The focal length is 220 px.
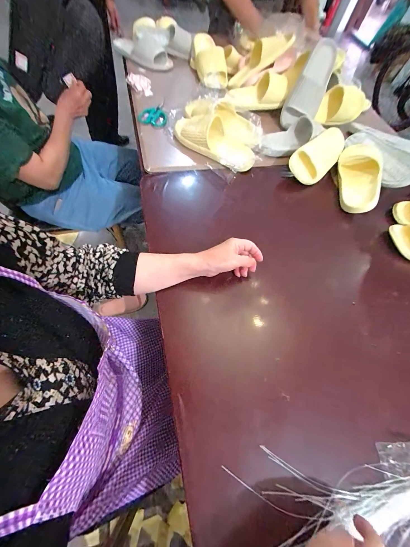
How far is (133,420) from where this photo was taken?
46.6cm

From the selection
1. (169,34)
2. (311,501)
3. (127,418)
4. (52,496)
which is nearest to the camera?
(52,496)

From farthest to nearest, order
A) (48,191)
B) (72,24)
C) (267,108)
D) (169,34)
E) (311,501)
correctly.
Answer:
(72,24) → (169,34) → (267,108) → (48,191) → (311,501)

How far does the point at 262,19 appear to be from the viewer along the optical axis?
92.3 centimetres

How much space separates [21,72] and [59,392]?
95.9cm

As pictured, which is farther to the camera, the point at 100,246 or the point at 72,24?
the point at 72,24

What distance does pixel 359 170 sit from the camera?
644 millimetres

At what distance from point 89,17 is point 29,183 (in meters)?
1.266

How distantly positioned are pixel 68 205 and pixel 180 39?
2.627 feet

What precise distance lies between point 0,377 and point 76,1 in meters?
1.843

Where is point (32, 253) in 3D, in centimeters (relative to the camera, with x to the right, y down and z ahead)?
(-21.7, -2.6, 28.0)

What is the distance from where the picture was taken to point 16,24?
0.618 metres

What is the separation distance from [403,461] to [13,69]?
131.0cm

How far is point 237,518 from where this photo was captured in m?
0.303

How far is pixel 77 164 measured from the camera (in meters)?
0.885

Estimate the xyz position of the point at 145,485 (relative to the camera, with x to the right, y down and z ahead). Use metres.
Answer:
(-0.121, 0.432, 0.453)

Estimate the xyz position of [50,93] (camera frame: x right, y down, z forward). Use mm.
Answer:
(-497, -579, 714)

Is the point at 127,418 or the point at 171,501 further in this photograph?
the point at 171,501

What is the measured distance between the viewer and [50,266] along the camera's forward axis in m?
0.308

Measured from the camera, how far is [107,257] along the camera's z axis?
392 millimetres

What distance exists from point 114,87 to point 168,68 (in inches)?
36.05

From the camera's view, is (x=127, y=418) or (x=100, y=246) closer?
(x=100, y=246)

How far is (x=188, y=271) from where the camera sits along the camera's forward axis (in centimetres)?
41.2
